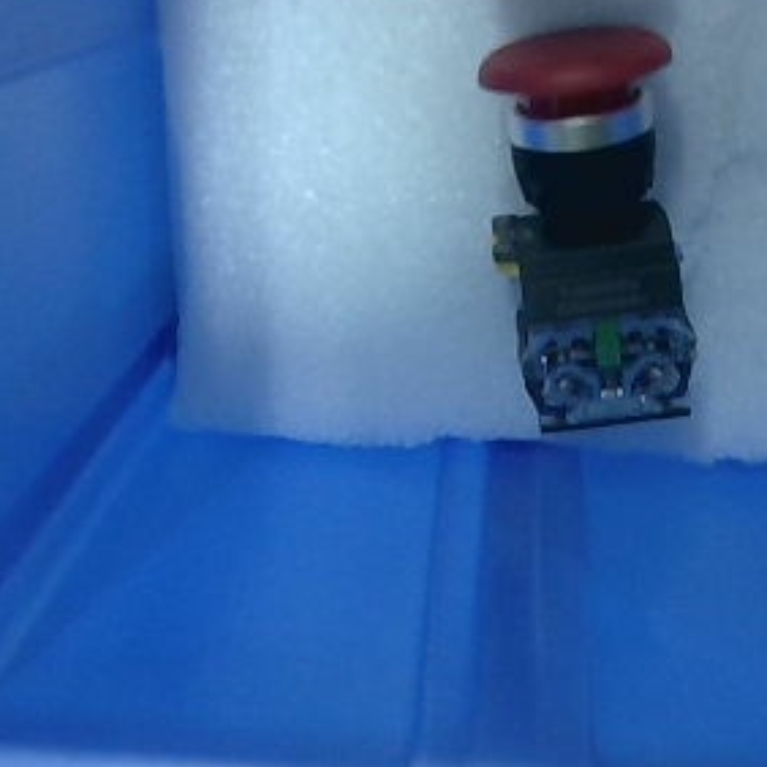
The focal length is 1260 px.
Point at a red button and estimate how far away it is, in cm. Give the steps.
Position in the image: (564, 74)
Edges: (480, 72), (654, 72)
Size in pixels = 654 - 480 = 174 px
Physical size ≈ 3.4 cm
Depth = focal length * physical size / size in pixels = 1260 * 3.4 / 174 = 24.6 cm
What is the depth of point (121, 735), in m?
0.20
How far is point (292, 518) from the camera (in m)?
0.27
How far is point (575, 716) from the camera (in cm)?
21.4
